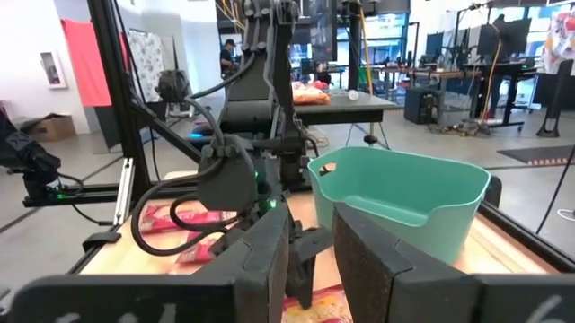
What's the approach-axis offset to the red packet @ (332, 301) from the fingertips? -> 19.9cm
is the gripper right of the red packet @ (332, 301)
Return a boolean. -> false
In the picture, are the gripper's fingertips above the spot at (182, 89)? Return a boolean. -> false
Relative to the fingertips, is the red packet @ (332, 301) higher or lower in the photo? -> lower
